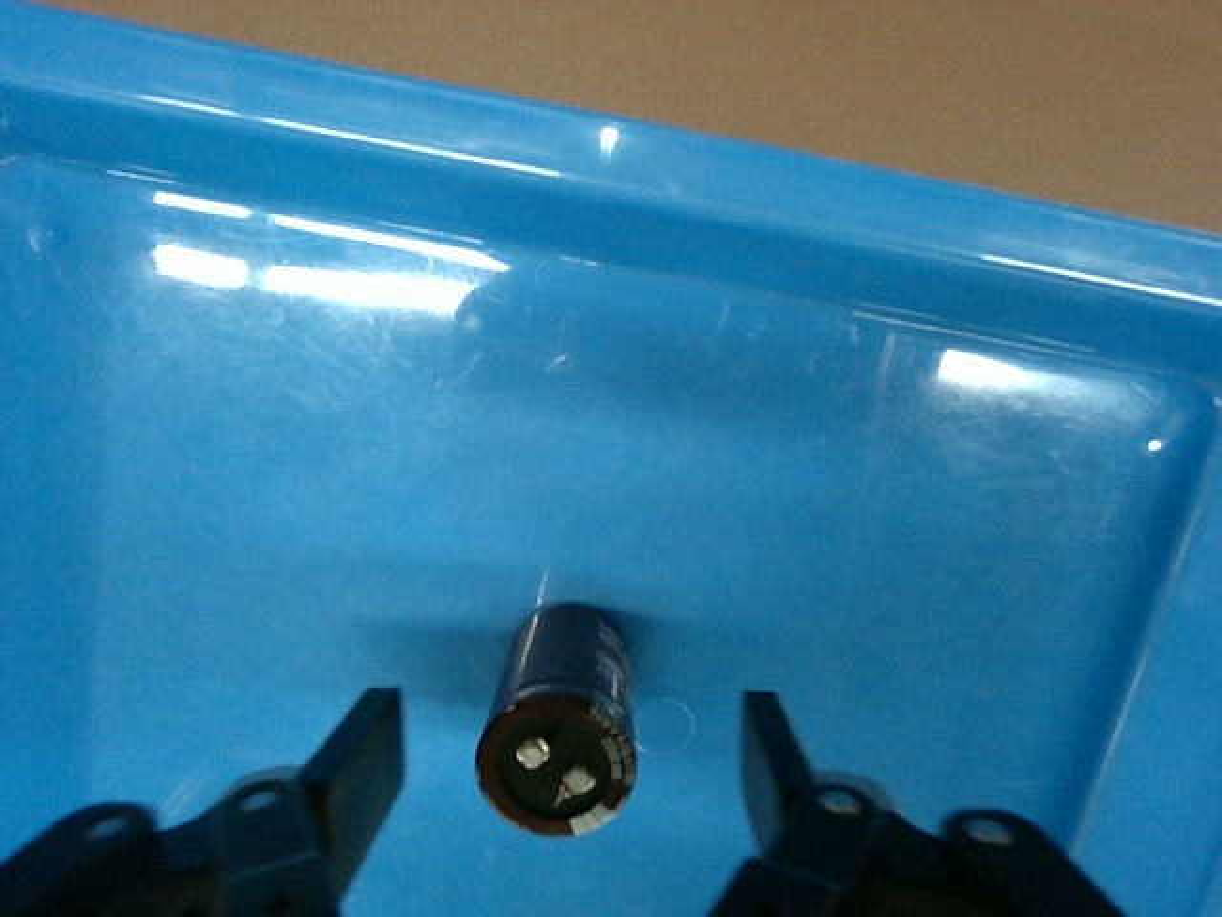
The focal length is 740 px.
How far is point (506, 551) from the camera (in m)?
0.178
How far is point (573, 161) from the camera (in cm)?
13.0
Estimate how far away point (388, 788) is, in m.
0.149
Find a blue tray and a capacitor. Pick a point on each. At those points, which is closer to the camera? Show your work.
Blue tray: pixel (384, 363), depth ~ 16.8 cm
Capacitor: pixel (558, 753), depth ~ 13.8 cm
Comparison: 13.8 < 16.8
Closer to the camera: capacitor
